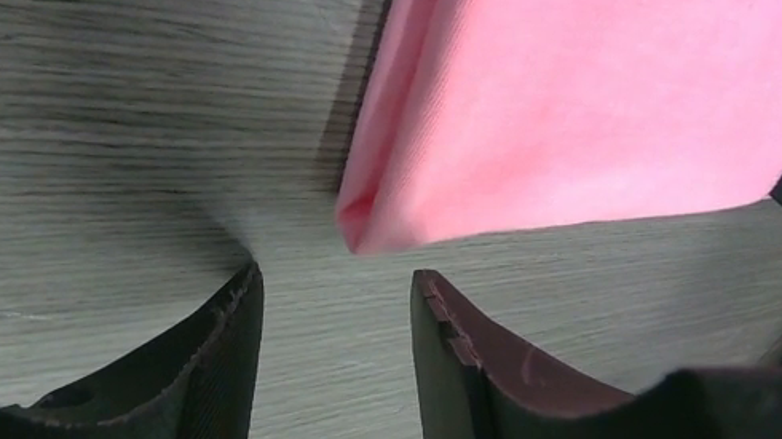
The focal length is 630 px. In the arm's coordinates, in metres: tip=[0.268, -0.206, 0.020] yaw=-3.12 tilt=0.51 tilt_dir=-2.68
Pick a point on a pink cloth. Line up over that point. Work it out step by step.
Pink cloth: at (624, 37)
Spot straight below the gripper: (323, 253)
Offset right in the picture ~ 0.068 m
Offset up in the picture ~ 0.049 m
Picture right, in the arm's axes = (cos(yaw), sin(yaw)) = (cos(-3.12), sin(-3.12)) = (-1.000, -0.022)
Picture up, in the arm's axes = (-sin(yaw), cos(yaw)) = (0.022, -1.000)
Move = offset right * picture right + offset up * picture up = 0.068 * (-1.000, -0.022) + 0.049 * (0.022, -1.000) = (-0.067, -0.050) m
Goal = tip + move = (0.268, -0.206) + (-0.067, -0.050) = (0.201, -0.256) m
Distance to move = sqrt((-0.067)**2 + (-0.050)**2) = 0.084 m
Lined up before moving (within 0.02 m)? 0.084 >= 0.02, so no
